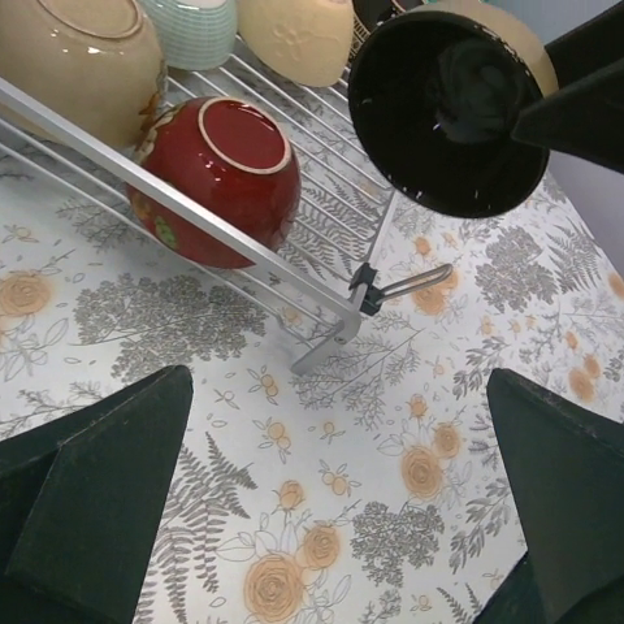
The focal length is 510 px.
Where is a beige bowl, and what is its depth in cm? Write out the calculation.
Location: (299, 38)
Endpoints: (246, 43), (351, 43)
Size in pixels = 351 - 246 = 105 px
Real size ~ 9.1 cm
Distance from the camera = focal length * real size / size in pixels = 510 * 9.1 / 105 = 44.2 cm
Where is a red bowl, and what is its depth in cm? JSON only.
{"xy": [216, 148], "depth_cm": 28.9}
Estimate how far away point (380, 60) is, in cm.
25.7
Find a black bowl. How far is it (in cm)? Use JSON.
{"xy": [438, 90], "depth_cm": 27.5}
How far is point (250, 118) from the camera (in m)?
0.314
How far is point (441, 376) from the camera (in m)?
0.461
